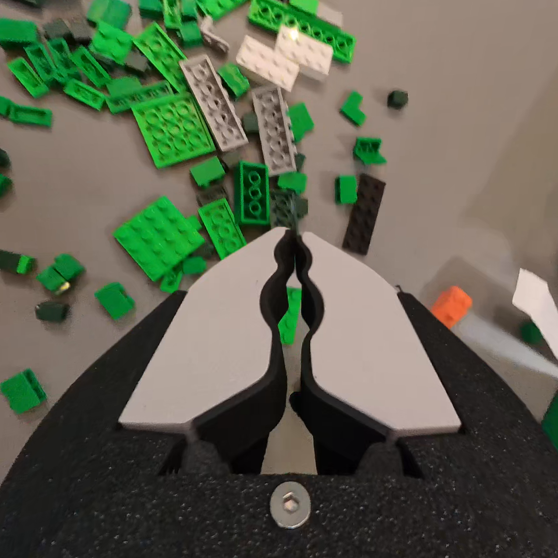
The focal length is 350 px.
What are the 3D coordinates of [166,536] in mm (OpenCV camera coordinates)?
(-15, 33, 49)

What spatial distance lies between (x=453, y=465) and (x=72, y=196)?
0.19 metres

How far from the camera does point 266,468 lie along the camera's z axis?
0.20m

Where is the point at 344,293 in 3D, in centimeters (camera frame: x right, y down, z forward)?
(1.8, 0.4, 9.5)

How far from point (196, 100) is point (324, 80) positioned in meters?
0.08

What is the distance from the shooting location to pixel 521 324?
0.25 meters

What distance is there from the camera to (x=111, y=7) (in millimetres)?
173

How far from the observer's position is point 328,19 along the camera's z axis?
196 mm

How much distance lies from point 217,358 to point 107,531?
0.111 ft

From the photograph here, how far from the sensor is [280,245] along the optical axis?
0.12 meters

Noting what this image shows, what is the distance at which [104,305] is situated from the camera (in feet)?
0.57

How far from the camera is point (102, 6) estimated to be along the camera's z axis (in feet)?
0.56

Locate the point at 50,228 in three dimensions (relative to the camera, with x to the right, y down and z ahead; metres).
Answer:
(-0.109, -0.025, 0.174)

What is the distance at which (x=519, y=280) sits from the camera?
0.696 ft

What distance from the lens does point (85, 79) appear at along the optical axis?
0.572 ft
